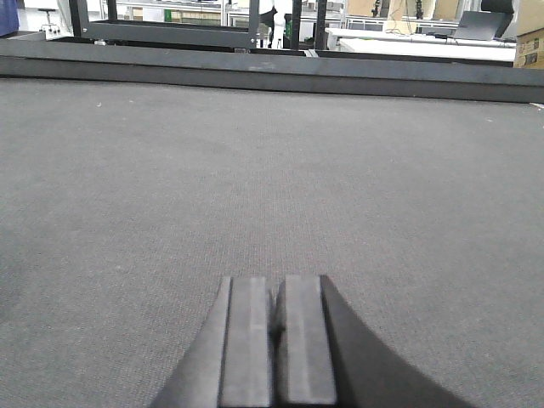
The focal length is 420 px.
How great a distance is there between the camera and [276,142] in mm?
667

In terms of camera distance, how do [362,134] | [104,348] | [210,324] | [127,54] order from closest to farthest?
[210,324] < [104,348] < [362,134] < [127,54]

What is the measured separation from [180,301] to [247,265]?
2.78 inches

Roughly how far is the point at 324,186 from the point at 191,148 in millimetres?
216

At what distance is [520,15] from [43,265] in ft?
3.801

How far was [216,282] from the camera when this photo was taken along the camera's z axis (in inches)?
13.63

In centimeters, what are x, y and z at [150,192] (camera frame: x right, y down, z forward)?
(-14.0, 0.3, 48.6)

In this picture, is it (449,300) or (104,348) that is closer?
(104,348)

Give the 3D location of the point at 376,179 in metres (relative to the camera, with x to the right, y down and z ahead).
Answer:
(0.138, -0.013, 0.555)

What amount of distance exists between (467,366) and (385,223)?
18.6 centimetres

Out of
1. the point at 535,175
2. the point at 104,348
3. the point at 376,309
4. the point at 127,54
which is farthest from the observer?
the point at 127,54

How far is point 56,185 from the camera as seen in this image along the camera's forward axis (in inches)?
19.13

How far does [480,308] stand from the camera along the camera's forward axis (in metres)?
0.335

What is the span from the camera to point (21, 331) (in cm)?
28.9

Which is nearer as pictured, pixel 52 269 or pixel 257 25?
pixel 52 269

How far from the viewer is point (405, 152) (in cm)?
65.4

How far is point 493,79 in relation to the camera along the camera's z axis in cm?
97.0

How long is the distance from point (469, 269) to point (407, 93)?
2.253 feet

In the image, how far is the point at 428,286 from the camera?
35.7 cm

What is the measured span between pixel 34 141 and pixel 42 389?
45.4 cm

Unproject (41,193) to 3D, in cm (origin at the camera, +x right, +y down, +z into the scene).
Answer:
(-25.3, 0.4, 46.6)

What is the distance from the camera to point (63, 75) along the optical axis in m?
0.955
